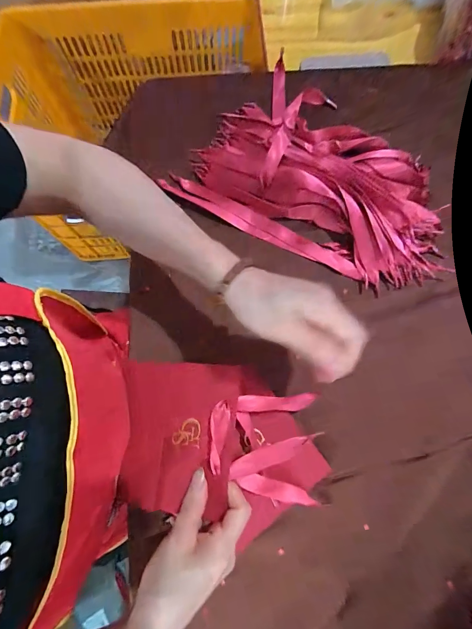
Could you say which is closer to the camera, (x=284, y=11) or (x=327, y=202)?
(x=327, y=202)

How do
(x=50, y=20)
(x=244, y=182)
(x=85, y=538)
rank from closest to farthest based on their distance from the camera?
(x=85, y=538) → (x=244, y=182) → (x=50, y=20)

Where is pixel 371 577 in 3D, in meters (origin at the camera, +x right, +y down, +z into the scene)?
(0.137, 0.266, 0.294)

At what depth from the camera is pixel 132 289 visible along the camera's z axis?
36.2 cm

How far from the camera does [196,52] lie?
82.0cm

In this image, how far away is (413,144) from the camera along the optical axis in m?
0.517

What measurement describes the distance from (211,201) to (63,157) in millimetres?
187

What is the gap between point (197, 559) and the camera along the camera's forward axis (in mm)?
228

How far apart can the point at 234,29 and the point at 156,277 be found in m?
0.815

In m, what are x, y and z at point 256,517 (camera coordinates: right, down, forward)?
(0.021, 0.206, 0.295)

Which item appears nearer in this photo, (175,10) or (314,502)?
(314,502)

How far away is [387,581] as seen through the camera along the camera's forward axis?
0.956 ft

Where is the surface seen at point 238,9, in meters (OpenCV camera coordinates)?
(0.007, -0.744, 0.711)

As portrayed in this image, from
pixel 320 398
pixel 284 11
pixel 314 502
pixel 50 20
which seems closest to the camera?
pixel 314 502

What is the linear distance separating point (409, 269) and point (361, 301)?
67mm

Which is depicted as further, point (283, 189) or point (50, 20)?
point (50, 20)

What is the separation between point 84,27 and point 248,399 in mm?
987

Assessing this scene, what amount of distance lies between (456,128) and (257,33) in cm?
58.4

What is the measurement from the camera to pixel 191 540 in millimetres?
237

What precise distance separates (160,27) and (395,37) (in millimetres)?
573

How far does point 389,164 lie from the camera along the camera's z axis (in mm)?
388

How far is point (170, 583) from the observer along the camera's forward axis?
21.9cm

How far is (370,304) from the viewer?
383 mm
